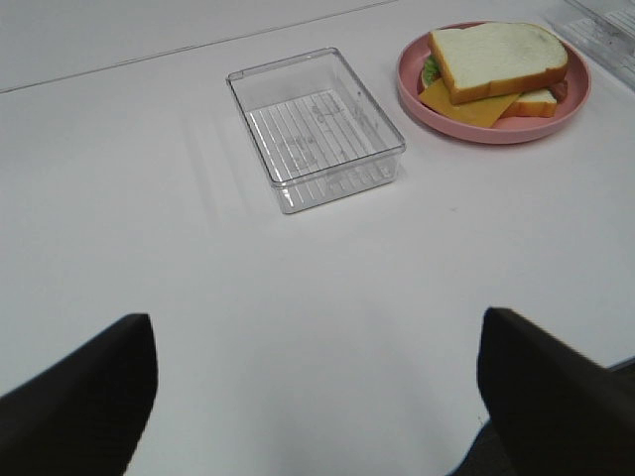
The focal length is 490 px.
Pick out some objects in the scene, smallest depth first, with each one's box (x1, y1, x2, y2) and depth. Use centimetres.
pink plate: [397, 34, 590, 144], 49.3 cm
sandwich: [419, 22, 569, 127], 51.3 cm
clear plastic container: [226, 48, 405, 213], 54.6 cm
clear plastic container: [545, 0, 635, 90], 58.5 cm

